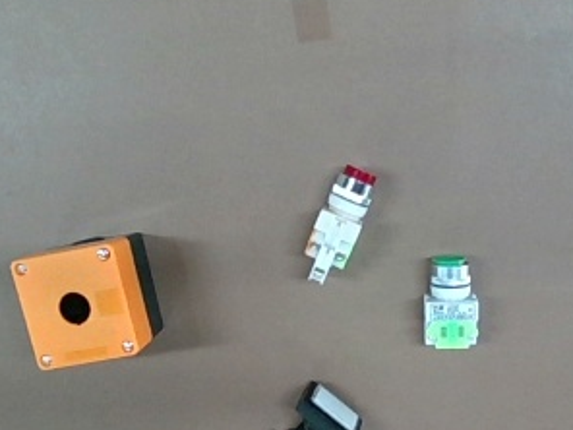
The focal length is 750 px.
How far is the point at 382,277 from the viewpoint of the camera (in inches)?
21.59

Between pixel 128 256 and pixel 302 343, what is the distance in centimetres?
14.2

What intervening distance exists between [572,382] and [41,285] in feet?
1.266

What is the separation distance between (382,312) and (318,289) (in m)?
0.050

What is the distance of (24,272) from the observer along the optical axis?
516mm

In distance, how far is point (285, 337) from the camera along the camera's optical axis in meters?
0.562

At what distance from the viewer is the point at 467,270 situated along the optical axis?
20.52 inches

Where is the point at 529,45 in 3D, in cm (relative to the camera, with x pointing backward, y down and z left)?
(-51.9, -11.7, -16.9)

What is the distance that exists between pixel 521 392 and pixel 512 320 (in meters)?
0.057

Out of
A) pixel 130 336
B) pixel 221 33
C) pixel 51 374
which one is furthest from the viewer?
pixel 51 374

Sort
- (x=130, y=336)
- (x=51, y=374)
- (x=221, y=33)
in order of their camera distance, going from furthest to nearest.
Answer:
(x=51, y=374) > (x=221, y=33) > (x=130, y=336)

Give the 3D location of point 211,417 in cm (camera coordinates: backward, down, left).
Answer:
(-57.6, 15.7, 5.7)

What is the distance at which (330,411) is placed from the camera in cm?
53.6

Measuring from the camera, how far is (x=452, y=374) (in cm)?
55.0

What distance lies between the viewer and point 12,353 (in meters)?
0.589

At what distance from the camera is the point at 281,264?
0.557 meters

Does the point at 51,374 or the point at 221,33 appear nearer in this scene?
the point at 221,33

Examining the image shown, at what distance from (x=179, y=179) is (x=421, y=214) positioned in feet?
0.581

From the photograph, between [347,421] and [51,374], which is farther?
[51,374]

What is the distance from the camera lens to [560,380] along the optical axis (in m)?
0.540

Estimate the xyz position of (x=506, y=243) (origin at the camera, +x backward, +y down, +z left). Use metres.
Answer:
(-0.535, 0.021, -0.160)

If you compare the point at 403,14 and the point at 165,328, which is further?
the point at 165,328

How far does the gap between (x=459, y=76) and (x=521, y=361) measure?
21.3 cm
